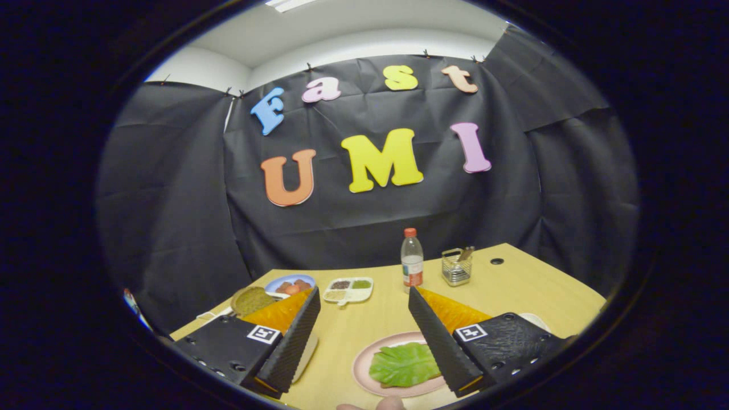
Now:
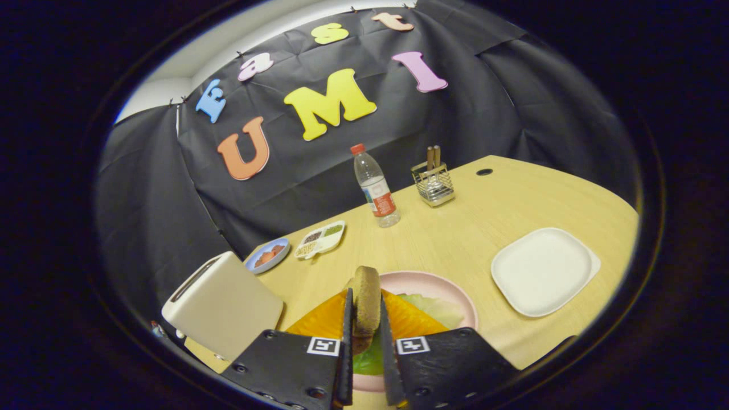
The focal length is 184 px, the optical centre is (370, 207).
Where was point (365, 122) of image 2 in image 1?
[408, 189]
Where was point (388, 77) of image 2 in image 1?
[441, 147]
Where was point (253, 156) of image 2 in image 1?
[295, 186]
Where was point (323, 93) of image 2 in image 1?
[380, 149]
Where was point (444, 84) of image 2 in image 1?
[488, 166]
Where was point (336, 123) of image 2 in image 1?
[383, 184]
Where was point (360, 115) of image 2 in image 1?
[406, 183]
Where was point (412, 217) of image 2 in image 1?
[432, 291]
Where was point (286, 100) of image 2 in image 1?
[343, 143]
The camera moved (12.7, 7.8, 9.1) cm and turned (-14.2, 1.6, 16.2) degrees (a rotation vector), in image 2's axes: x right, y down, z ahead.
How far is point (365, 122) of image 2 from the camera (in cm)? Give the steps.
Same point in image 1: (408, 189)
Lens distortion: too large to triangulate
Depth by eye: about 73.4 cm
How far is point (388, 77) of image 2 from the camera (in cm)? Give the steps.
Same point in image 1: (441, 147)
Lens distortion: too large to triangulate
Depth by eye: about 65.0 cm
